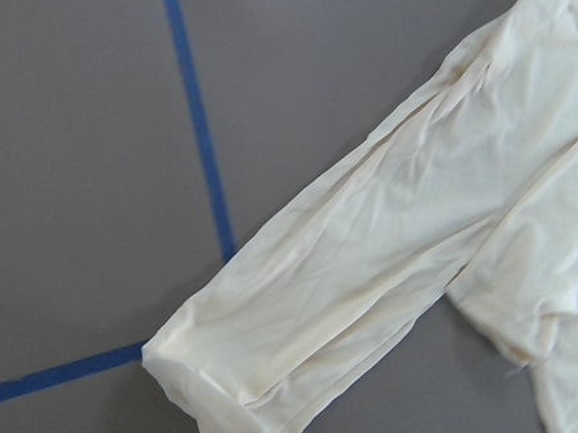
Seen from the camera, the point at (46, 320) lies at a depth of 34 centimetres.
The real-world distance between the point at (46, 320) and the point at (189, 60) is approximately 18 centimetres.
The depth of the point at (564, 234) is 47 centimetres.
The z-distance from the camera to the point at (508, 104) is 48 centimetres.
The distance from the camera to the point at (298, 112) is 41 centimetres.
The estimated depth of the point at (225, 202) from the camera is 39 centimetres.
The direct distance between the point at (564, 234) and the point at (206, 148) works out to 28 centimetres.
